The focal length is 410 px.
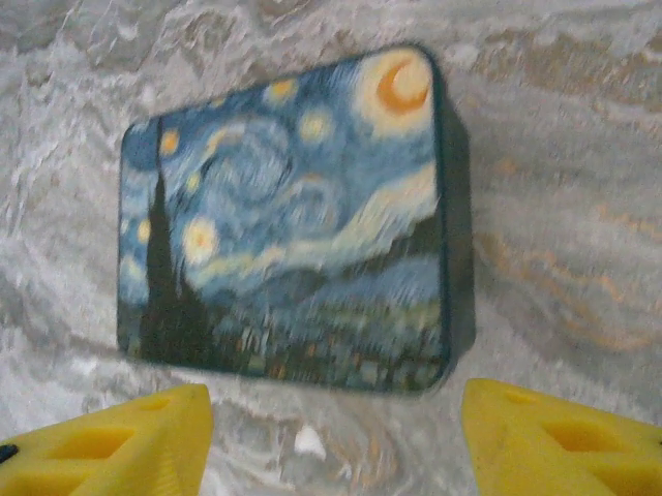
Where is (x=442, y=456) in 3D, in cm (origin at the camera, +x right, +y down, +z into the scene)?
(5.5, 10.6, 20.3)

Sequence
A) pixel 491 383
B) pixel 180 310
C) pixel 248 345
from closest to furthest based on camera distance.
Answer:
pixel 491 383 < pixel 248 345 < pixel 180 310

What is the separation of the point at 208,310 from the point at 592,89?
0.201 meters

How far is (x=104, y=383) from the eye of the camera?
33.1 centimetres

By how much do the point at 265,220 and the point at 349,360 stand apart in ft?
0.219

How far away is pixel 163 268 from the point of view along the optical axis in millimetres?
198

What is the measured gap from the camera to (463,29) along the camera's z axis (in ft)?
0.690

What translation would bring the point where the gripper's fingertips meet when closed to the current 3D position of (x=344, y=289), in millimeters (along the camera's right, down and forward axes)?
(3, -20, 58)

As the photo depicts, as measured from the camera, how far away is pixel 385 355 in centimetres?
14.3

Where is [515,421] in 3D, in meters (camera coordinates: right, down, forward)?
(0.032, 0.031, 0.071)

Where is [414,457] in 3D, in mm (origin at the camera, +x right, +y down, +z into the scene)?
(42, 110, 210)

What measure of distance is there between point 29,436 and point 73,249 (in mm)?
346

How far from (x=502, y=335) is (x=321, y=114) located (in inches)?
5.23

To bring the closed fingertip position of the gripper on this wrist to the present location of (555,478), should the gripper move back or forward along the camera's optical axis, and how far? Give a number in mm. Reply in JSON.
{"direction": "back", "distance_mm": 36}

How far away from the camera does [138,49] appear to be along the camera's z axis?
33.6cm

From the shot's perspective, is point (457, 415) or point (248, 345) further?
point (457, 415)

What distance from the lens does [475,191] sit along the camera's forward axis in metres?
0.203

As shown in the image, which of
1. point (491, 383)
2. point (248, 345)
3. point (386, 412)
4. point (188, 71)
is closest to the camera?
point (491, 383)

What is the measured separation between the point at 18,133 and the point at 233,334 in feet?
1.344

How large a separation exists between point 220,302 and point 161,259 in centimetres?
4.4

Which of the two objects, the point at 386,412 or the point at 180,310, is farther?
the point at 386,412

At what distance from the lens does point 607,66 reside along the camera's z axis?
0.587ft

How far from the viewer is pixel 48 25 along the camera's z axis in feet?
1.327

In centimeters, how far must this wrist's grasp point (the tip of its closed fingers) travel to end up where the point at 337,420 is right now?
15.2

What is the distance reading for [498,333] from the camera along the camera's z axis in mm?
195

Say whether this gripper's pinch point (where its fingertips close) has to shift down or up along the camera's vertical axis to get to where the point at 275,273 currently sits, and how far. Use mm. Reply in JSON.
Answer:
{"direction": "up", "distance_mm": 25}
